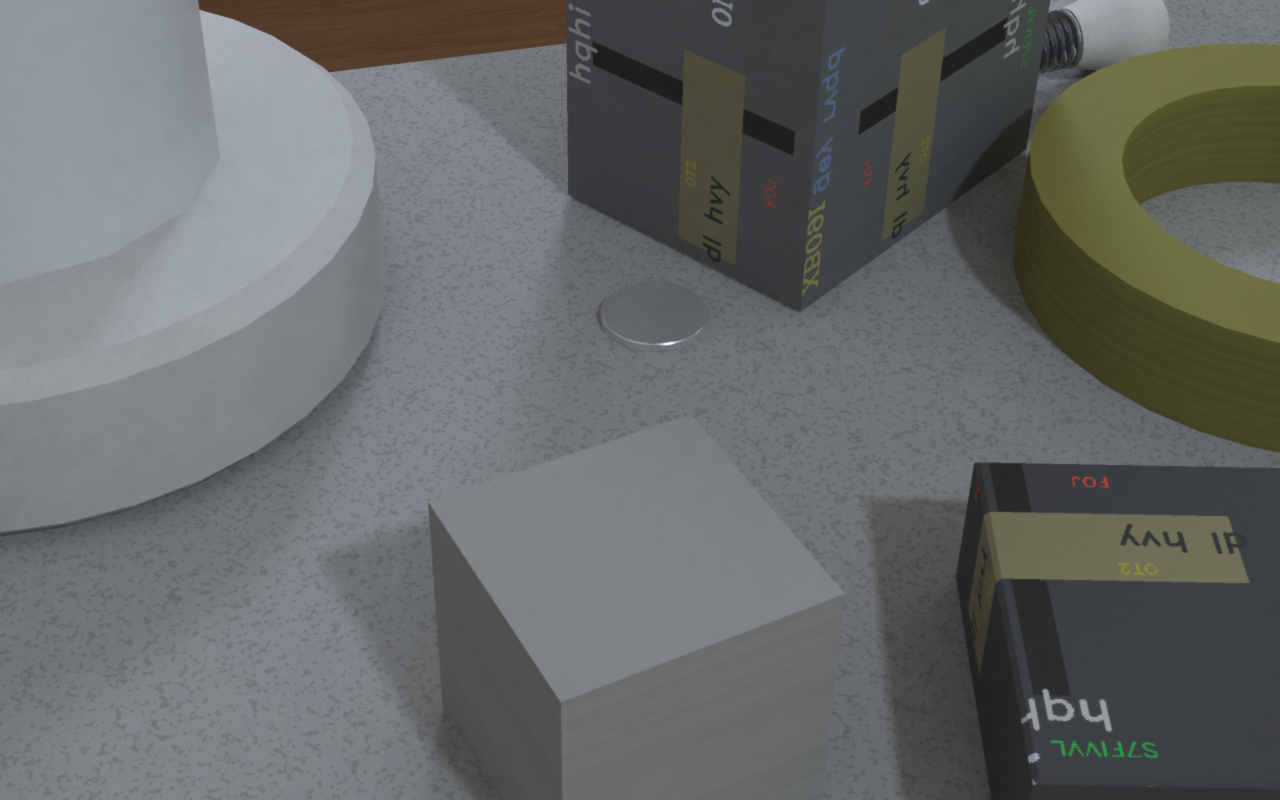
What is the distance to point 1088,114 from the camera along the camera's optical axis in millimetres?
405

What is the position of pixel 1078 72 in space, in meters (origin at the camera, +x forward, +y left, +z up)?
(0.467, -0.104, 0.078)

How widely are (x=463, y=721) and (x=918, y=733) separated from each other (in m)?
0.071

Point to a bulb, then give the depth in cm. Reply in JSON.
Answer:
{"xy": [1103, 33], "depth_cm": 45.1}

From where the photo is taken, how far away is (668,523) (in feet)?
0.913

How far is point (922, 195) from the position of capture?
16.09 inches

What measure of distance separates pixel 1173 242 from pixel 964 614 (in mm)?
93

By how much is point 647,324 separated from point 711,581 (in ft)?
0.398

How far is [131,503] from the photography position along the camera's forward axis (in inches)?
13.28

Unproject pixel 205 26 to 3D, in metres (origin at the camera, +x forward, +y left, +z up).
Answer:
(0.407, 0.090, 0.077)

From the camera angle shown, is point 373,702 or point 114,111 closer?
point 373,702

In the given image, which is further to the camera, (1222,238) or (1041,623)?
(1222,238)

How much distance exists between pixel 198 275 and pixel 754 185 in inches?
4.31

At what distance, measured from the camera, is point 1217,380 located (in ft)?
1.167

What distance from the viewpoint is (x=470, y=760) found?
0.300 metres

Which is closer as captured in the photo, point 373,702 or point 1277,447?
point 373,702

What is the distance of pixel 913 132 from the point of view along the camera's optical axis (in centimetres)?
39.3

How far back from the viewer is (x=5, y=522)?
1.087 ft
